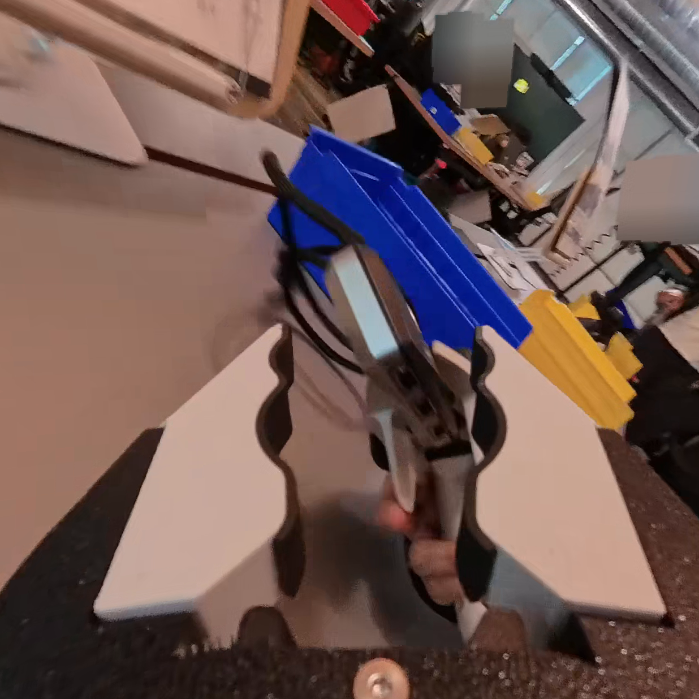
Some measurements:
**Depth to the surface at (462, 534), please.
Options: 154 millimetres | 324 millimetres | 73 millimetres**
73 millimetres

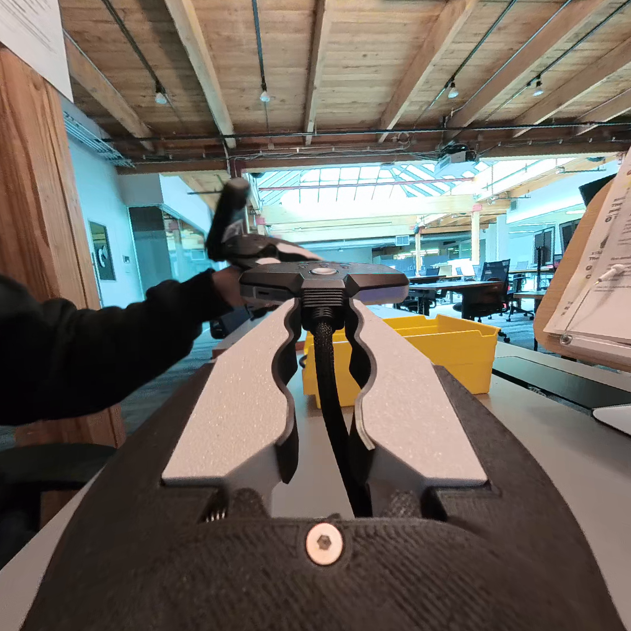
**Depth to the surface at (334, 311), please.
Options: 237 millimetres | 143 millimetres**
143 millimetres

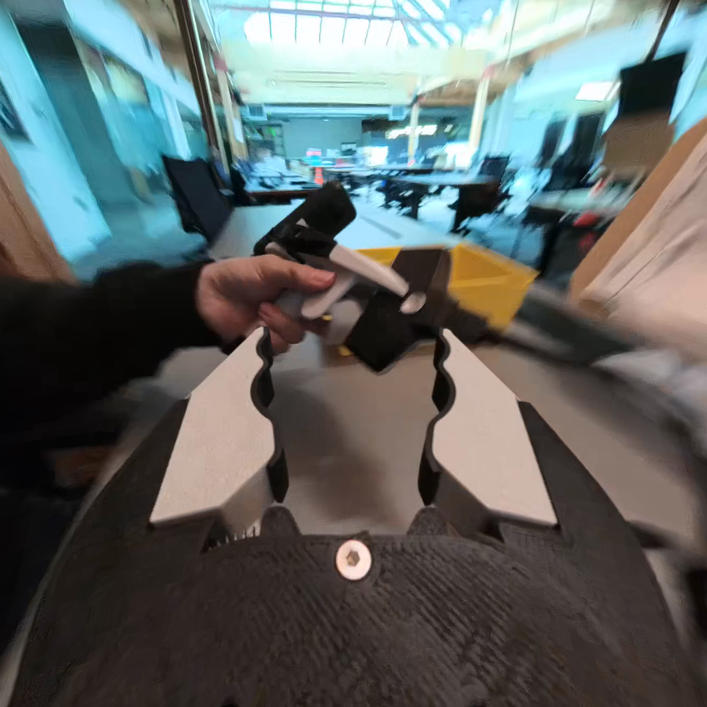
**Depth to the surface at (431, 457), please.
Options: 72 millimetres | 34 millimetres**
72 millimetres

